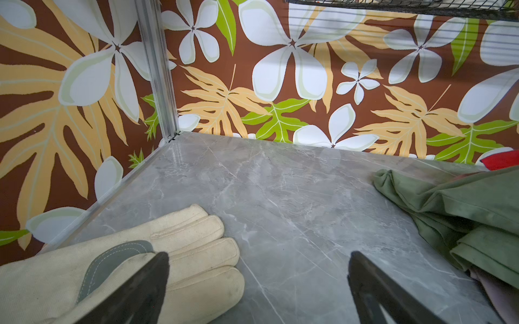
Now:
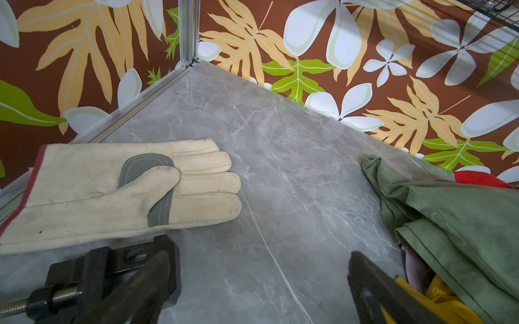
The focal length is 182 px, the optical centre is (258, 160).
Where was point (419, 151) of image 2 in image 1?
[427, 152]
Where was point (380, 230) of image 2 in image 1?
[431, 258]
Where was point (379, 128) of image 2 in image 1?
[375, 142]
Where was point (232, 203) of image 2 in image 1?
[230, 281]
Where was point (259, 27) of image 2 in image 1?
[230, 88]
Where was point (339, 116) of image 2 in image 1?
[331, 143]
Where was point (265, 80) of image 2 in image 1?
[248, 131]
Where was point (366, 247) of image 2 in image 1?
[425, 290]
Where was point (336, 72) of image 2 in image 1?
[313, 104]
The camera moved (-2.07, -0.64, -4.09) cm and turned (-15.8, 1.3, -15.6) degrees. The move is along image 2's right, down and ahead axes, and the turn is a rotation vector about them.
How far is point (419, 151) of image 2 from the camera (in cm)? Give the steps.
In image 1: (427, 152)
Lens distortion: small
Corrected for the turn = (427, 152) rotated by (15.8, -1.3, 15.6) degrees = (425, 148)
Disparity in x = 425 - 419 = 6 px, too small to triangulate
Estimated depth ~ 55.1 cm
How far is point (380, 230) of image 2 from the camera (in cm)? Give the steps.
In image 1: (431, 258)
Lens distortion: small
Corrected for the turn = (431, 258) rotated by (15.8, -1.3, 15.6) degrees = (381, 235)
Disparity in y = 235 - 230 = 5 px, too small to triangulate
Estimated depth ~ 32.9 cm
